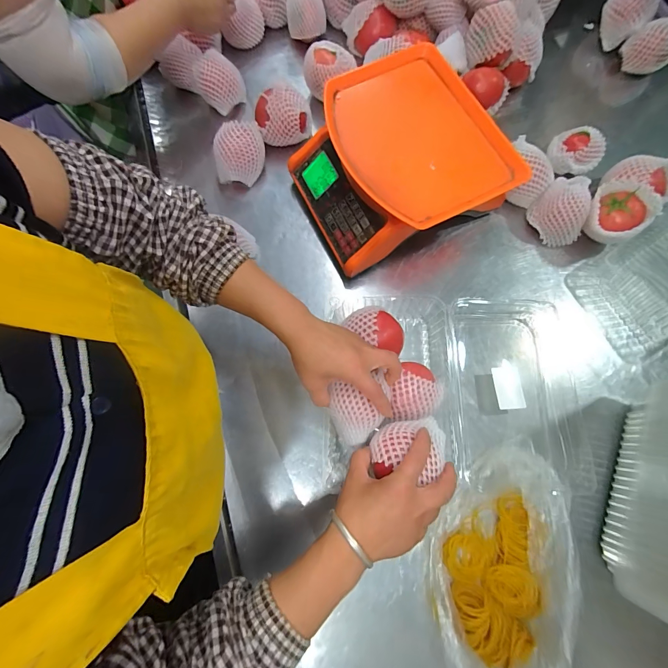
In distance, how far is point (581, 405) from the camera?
497 mm

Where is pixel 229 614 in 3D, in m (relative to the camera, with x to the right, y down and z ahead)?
(-0.090, 0.242, 0.290)

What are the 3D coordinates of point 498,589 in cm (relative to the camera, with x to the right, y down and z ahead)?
(20.8, 32.1, 42.5)

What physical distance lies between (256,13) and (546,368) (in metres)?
0.841

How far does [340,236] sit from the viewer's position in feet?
1.766

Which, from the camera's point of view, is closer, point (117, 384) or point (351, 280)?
point (117, 384)

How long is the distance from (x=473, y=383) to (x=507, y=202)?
12.59 inches

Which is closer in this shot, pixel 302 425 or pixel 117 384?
pixel 117 384

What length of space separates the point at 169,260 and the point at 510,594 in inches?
22.01

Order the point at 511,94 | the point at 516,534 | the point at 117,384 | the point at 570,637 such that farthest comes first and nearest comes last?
1. the point at 511,94
2. the point at 516,534
3. the point at 570,637
4. the point at 117,384

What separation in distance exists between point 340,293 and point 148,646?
0.461 meters

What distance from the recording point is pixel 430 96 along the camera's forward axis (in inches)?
19.51

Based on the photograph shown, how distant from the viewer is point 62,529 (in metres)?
0.174

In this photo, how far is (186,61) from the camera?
611 mm

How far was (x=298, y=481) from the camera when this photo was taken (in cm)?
47.9

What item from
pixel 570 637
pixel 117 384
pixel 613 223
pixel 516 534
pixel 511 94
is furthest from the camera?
pixel 511 94

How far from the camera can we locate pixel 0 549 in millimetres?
154

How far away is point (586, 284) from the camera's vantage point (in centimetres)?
54.4

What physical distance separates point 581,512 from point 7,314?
25.27 inches

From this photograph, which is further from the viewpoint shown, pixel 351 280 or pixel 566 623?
pixel 351 280

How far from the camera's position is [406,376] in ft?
1.442

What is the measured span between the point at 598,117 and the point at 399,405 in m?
0.784

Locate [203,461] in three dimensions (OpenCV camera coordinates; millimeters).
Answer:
(-103, 100, 266)
